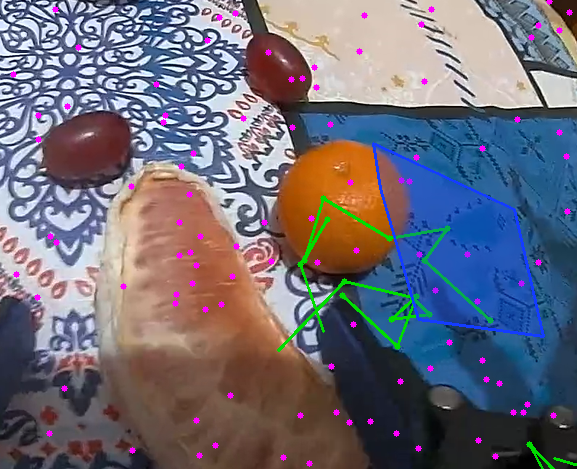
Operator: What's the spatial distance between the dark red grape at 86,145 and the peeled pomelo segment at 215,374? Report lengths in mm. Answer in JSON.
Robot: {"estimate_mm": 76}
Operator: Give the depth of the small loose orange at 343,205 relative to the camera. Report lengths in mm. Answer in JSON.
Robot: {"estimate_mm": 113}
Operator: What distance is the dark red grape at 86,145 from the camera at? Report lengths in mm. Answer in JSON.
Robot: {"estimate_mm": 118}
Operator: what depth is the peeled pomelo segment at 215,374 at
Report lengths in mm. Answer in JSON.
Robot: {"estimate_mm": 92}
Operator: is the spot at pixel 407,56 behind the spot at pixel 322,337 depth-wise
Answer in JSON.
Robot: {"estimate": true}
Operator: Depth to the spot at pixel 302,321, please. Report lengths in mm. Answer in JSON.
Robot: {"estimate_mm": 122}
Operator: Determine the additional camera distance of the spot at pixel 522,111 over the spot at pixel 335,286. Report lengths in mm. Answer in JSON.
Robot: {"estimate_mm": 84}
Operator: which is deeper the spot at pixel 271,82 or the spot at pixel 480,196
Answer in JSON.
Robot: {"estimate": "spot at pixel 480,196"}
